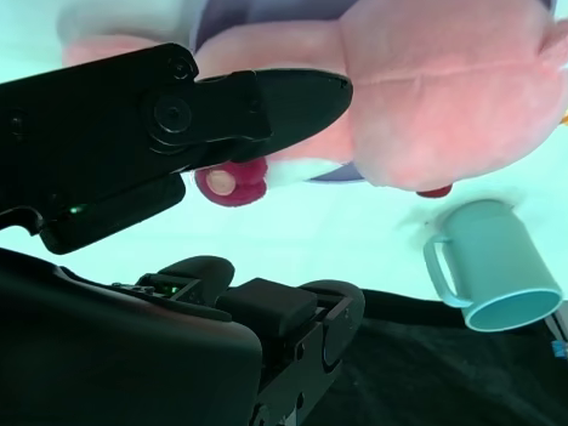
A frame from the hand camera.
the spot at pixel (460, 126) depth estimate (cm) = 20
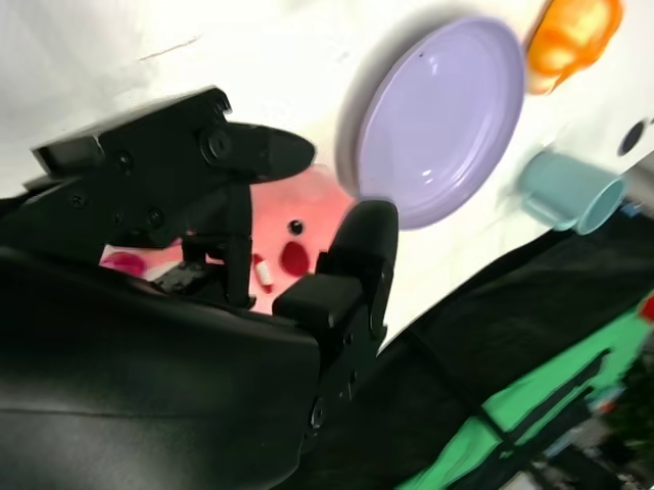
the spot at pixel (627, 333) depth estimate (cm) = 98
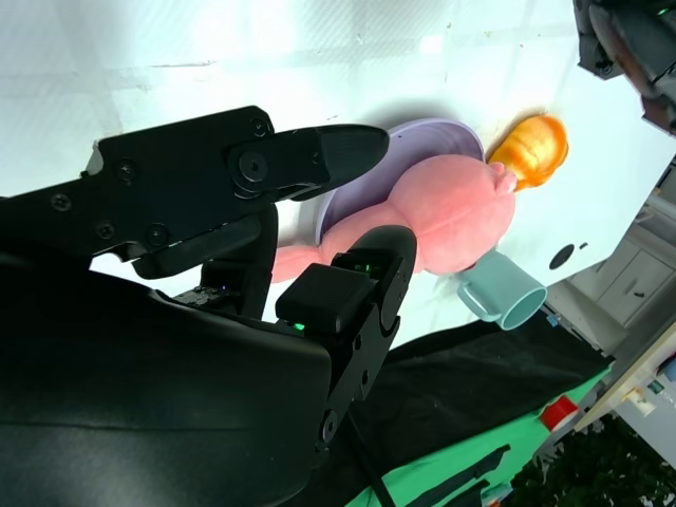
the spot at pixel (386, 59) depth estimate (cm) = 33
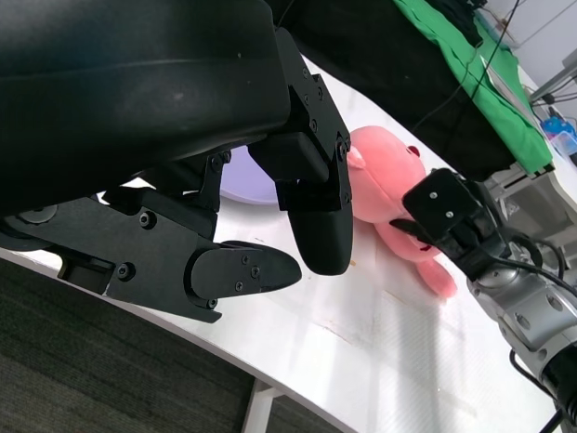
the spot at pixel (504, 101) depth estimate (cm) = 100
